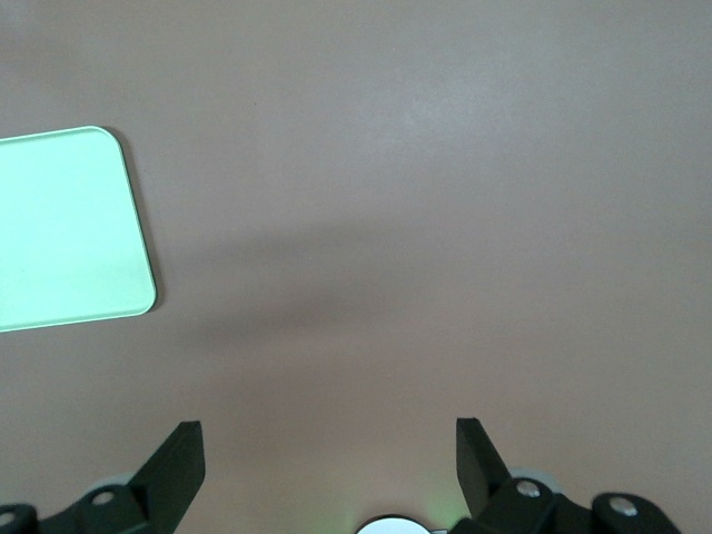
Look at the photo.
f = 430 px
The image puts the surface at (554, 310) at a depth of 61.2 cm.
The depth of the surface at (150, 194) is 59.3 cm.
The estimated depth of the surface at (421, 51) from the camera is 54.2 cm.
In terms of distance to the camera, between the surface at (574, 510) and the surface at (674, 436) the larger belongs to the surface at (674, 436).
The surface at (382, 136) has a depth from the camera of 56.7 cm.
